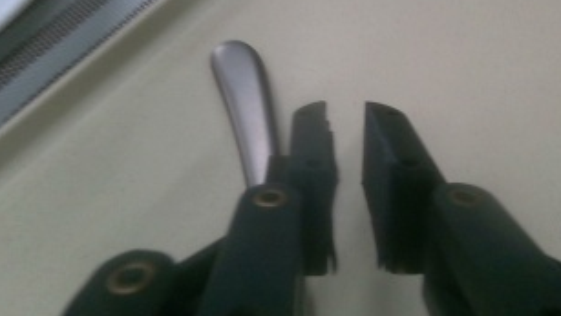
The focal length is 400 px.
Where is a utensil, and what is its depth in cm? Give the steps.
Location: (245, 99)
Edge pixels: (228, 117), (272, 104)
Size in pixels = sqrt((272 - 228)**2 + (117 - 104)**2) = 46 px
Actual size ~ 1.6 cm
Distance from the camera = focal length * actual size / size in pixels = 400 * 1.6 / 46 = 13.9 cm
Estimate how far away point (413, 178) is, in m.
0.08
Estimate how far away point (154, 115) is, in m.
0.14
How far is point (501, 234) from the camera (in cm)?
6.1
